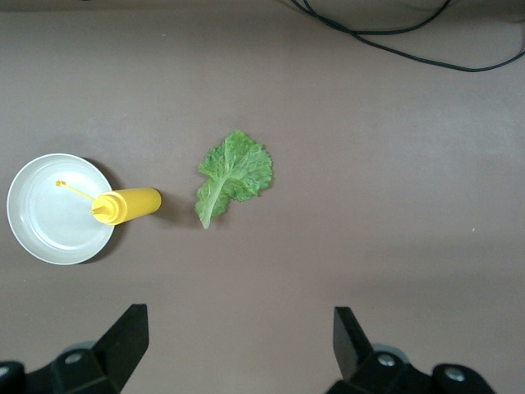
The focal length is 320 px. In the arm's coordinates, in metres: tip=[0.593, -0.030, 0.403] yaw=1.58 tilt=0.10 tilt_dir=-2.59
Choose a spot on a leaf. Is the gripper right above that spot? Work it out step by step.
Leaf: pixel (238, 166)
Spot straight below the gripper: (268, 224)
Error right in the image ≈ -0.050 m
Error up in the image ≈ 0.103 m
Image right, in the arm's axes = (cos(yaw), sin(yaw)) = (cos(1.58), sin(1.58)) = (-0.009, 1.000)
Image up, in the arm's axes = (-sin(yaw), cos(yaw)) = (-1.000, -0.009)
Move = error right * image right + error up * image up = -0.050 * (-0.009, 1.000) + 0.103 * (-1.000, -0.009) = (-0.103, -0.051) m
Target = tip + move = (0.593, -0.030) + (-0.103, -0.051) = (0.490, -0.081) m
Distance to move = sqrt((-0.103)^2 + (-0.051)^2) = 0.115 m
Lined up (within 0.02 m)? 0.115 >= 0.02, so no
